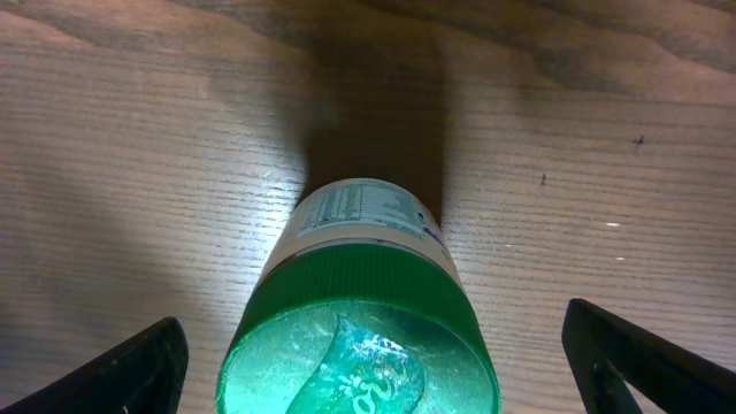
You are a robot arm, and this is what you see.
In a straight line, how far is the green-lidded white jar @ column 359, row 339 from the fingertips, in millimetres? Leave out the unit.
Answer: 17
